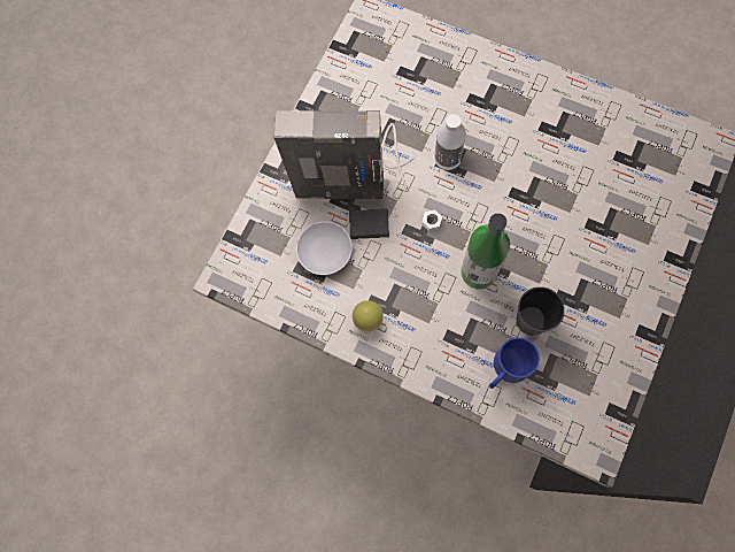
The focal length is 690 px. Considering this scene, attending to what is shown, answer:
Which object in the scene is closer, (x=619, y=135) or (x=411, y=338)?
(x=411, y=338)

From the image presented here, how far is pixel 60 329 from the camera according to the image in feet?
7.80

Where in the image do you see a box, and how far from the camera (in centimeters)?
(369, 223), 148.8 centimeters

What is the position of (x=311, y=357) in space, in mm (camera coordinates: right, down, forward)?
(-186, 271, 2313)

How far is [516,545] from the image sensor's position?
2121mm

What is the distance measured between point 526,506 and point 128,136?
1.91 metres

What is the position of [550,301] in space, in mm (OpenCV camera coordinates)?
(365, 51, 1377)

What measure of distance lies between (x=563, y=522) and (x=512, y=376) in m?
1.03

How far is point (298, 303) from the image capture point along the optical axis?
146.7 centimetres

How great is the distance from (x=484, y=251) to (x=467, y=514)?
46.94 inches

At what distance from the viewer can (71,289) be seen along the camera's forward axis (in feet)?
7.93

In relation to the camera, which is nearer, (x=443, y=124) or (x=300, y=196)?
(x=443, y=124)

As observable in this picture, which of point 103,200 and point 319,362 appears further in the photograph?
point 103,200

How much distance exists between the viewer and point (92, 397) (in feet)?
7.57

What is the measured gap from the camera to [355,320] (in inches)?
55.13

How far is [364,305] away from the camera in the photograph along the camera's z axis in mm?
1398

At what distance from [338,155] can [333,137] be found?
0.236ft

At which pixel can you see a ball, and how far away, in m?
(368, 315), 1.388 m

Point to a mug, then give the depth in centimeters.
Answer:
(515,361), 140.8 centimeters

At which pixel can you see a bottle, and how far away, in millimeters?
(449, 143), 1422 millimeters

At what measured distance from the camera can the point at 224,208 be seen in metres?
2.48
